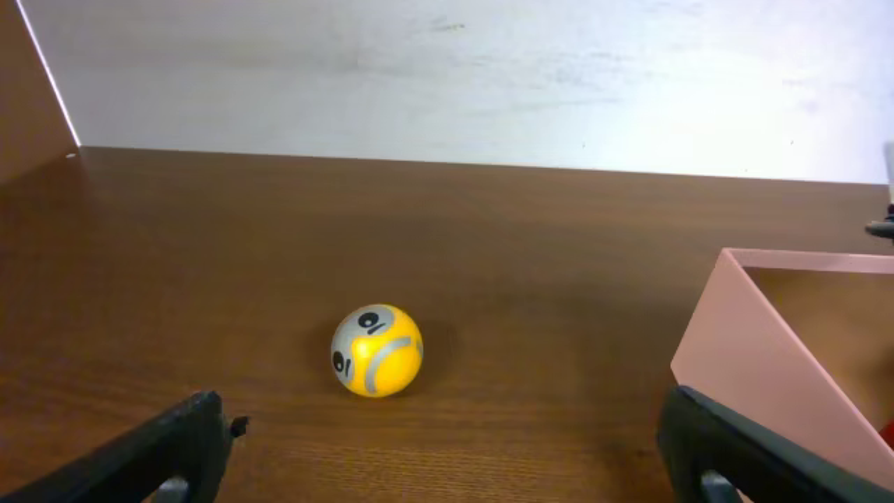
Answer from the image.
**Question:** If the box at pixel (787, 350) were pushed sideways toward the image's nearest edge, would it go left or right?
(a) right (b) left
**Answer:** (a) right

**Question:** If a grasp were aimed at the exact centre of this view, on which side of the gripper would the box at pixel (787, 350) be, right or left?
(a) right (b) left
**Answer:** (a) right

